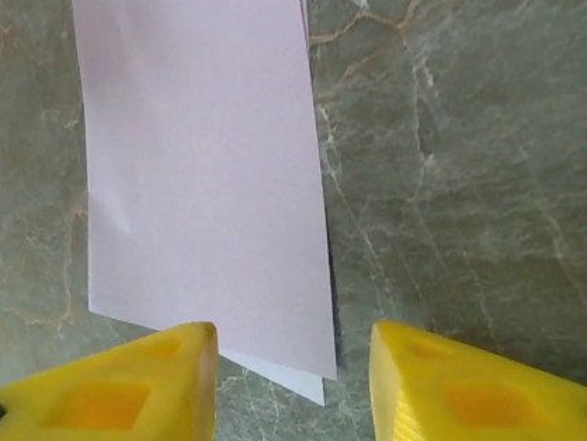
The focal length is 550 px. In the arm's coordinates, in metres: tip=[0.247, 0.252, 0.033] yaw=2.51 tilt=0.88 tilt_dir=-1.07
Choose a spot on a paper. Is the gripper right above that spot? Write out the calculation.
Paper: pixel (208, 215)
Spot straight below the gripper: (364, 316)
Offset right in the picture ≈ -0.050 m
Offset up in the picture ≈ 0.011 m
Picture right, in the arm's axes = (cos(yaw), sin(yaw)) = (cos(2.51), sin(2.51)) = (-0.807, 0.590)
Picture up, in the arm's axes = (-sin(yaw), cos(yaw)) = (-0.590, -0.807)
Move = offset right × picture right + offset up × picture up = -0.050 × (-0.807, 0.590) + 0.011 × (-0.590, -0.807) = (0.034, -0.038) m
Target = tip + move = (0.247, 0.252) + (0.034, -0.038) = (0.281, 0.214) m
Distance to move = √(0.034² + (-0.038)²) = 0.051 m
Lined up (within 0.02 m)? 0.051 ≥ 0.02, so no
